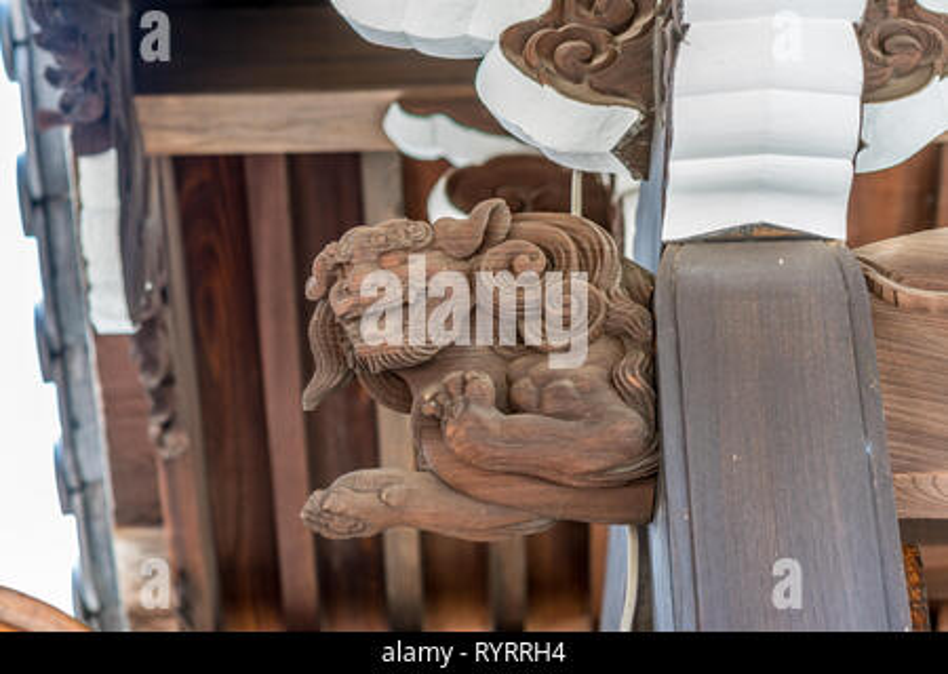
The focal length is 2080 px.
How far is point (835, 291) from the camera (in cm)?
254.1
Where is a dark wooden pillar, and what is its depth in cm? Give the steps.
Position in the image: (774, 445)
Opposite edges: (753, 243), (791, 626)
Apparent size = sqrt((791 - 753)**2 + (626 - 243)**2) = 385 px
Physical size ~ 46.0 cm
Depth = focal length * physical size / apparent size = 2080 * 46.0 / 385 = 248.5 cm
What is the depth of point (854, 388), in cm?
250.0
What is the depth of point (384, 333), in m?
2.559
